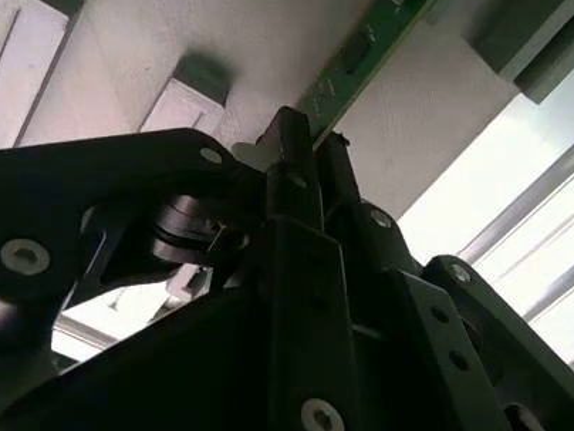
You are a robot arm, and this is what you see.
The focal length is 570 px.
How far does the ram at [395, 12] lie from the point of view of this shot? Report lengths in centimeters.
13.8 centimeters.
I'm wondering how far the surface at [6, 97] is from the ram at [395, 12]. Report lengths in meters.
0.110 meters.
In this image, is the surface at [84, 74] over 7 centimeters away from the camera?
Yes.
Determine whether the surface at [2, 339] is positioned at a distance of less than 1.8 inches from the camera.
No.
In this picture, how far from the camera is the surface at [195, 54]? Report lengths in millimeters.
159 millimeters.
